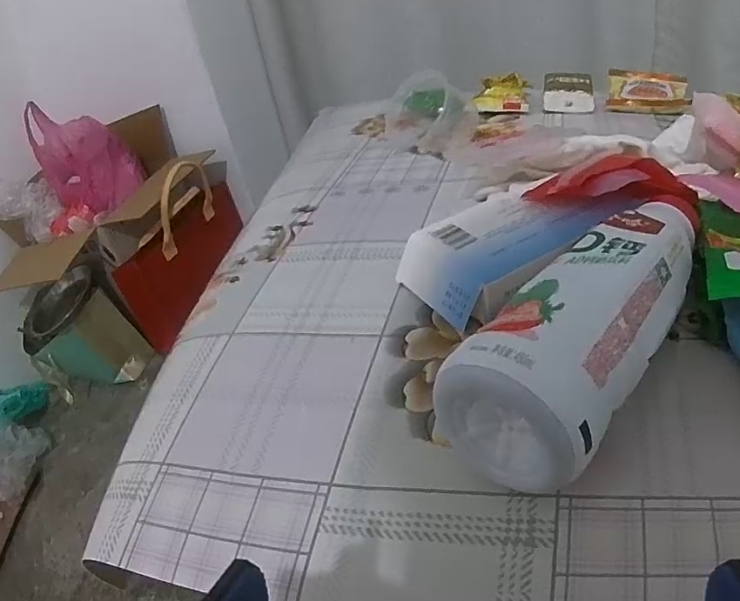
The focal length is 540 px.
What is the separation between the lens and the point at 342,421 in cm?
26.3

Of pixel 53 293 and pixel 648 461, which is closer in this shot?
pixel 648 461

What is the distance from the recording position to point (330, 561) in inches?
8.05

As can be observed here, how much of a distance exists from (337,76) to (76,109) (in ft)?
2.348

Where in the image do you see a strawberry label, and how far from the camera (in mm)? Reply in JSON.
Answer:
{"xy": [559, 349], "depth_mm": 179}

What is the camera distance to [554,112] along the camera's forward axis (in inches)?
20.59

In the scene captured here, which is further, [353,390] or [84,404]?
[84,404]

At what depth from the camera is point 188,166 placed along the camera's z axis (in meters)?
1.076

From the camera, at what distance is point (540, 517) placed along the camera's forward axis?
0.194m

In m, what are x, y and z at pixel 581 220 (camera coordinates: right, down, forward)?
(0.119, -0.050, 0.293)

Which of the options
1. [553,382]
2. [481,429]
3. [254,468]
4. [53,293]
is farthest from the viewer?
[53,293]

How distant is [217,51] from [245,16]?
0.423ft

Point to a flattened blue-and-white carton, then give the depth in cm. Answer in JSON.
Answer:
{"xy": [481, 249], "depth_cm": 29.0}

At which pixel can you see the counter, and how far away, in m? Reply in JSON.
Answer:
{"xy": [272, 392], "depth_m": 0.293}

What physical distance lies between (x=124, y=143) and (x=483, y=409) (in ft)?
4.159

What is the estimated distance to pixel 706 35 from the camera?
87.8 centimetres

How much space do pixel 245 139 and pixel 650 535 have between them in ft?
4.116

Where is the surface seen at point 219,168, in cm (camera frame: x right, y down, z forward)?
(-35.9, -32.1, 121.2)

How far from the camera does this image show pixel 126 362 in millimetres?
1127

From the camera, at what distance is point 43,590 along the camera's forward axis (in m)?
0.792
